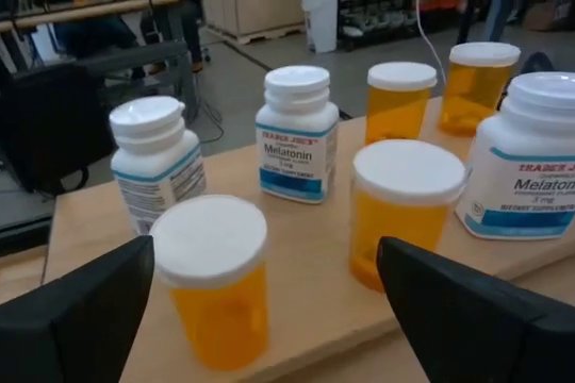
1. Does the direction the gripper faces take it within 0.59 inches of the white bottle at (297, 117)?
No
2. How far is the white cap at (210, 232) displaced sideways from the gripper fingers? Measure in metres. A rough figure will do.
Left 0.02 metres
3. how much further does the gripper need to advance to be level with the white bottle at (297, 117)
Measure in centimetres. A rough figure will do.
Roughly 11 centimetres
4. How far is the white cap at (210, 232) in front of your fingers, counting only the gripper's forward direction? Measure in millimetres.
Roughly 20 millimetres
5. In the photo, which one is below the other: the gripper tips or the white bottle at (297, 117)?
The gripper tips
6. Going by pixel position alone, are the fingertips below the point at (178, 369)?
No
